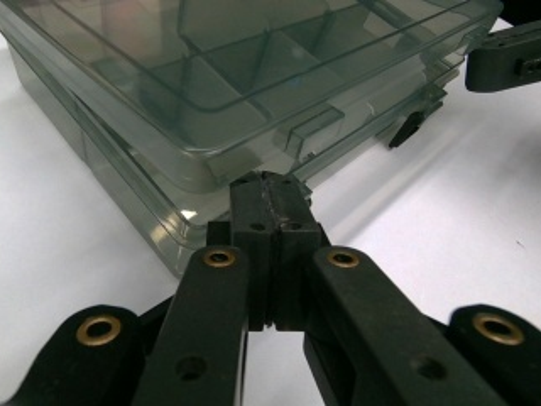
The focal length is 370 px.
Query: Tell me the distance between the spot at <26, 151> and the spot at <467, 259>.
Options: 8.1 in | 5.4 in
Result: 8.1 in
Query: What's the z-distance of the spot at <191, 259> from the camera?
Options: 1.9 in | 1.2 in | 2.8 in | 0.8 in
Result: 2.8 in
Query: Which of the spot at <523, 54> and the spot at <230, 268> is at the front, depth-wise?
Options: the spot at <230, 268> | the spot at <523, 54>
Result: the spot at <230, 268>
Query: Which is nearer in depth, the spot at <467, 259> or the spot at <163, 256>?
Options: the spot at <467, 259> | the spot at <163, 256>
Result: the spot at <163, 256>
